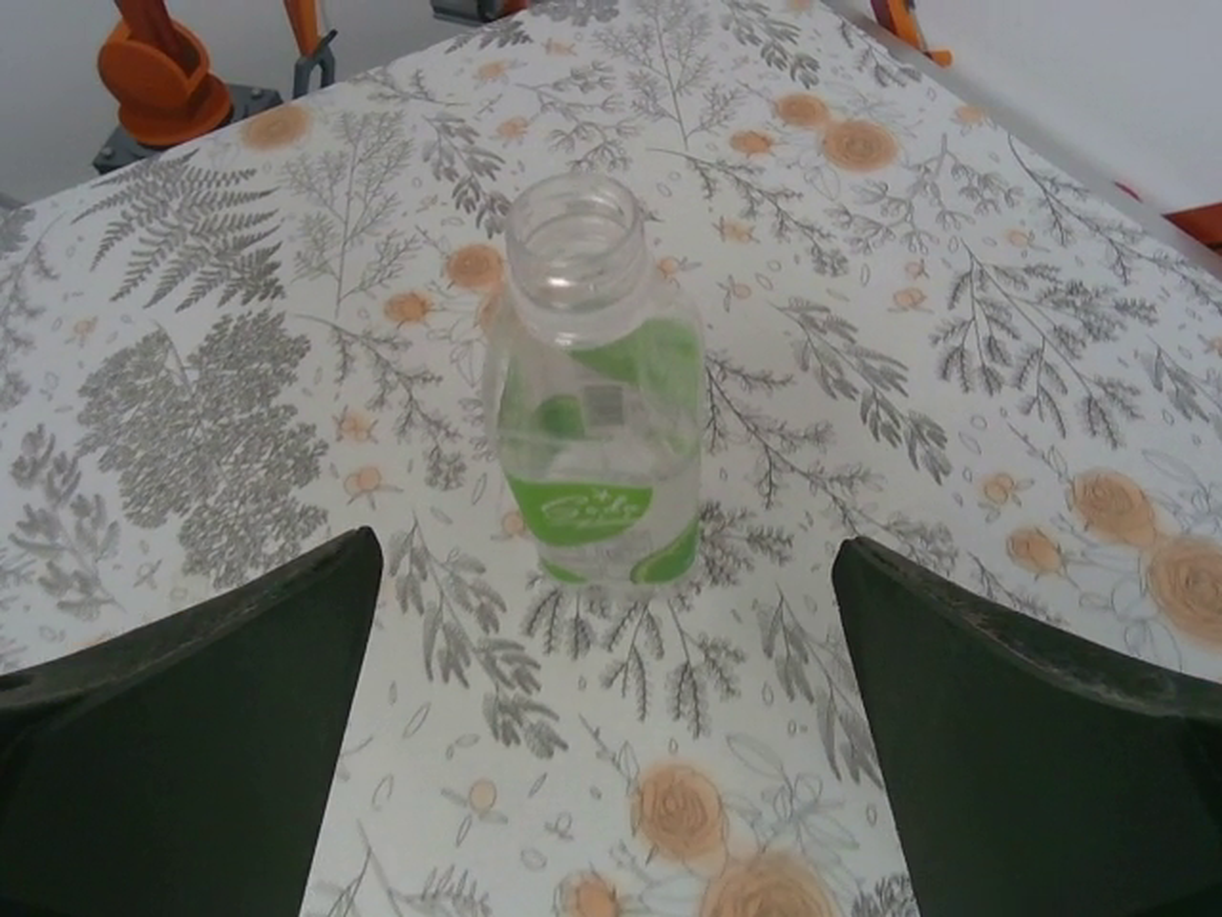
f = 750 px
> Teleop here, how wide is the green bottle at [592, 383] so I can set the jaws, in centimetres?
Best guess: 5.8 cm.
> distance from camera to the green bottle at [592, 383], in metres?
I'd say 0.177 m.
